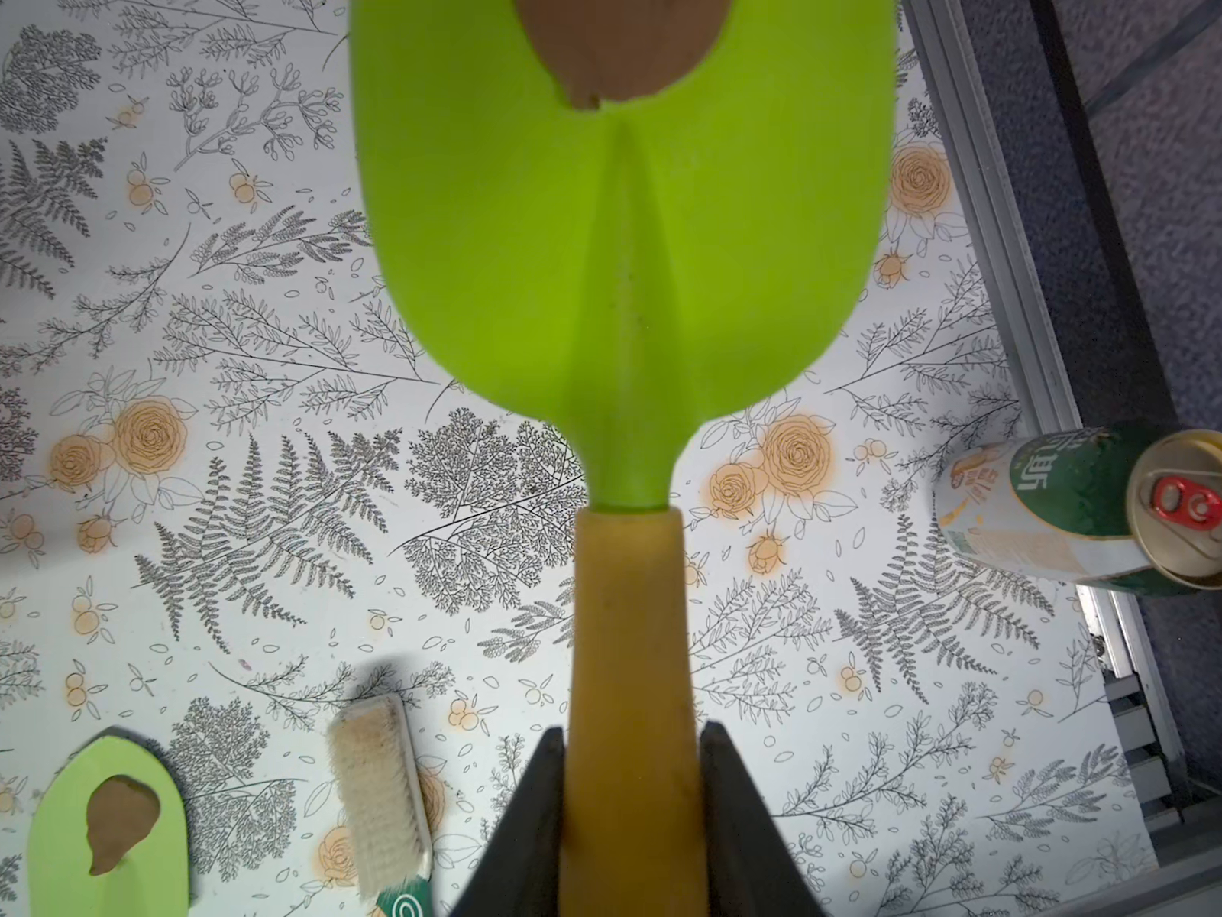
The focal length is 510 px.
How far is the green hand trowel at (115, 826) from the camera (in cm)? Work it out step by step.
Real size ≈ 7.9 cm
Opposite edges: (31, 826), (185, 826)
Size in pixels = 185 - 31 = 154 px
Distance = focal length × real size / size in pixels = 510 × 7.9 / 154 = 26.2 cm
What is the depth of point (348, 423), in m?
0.289
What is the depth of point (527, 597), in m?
0.286
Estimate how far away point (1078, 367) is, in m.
0.328
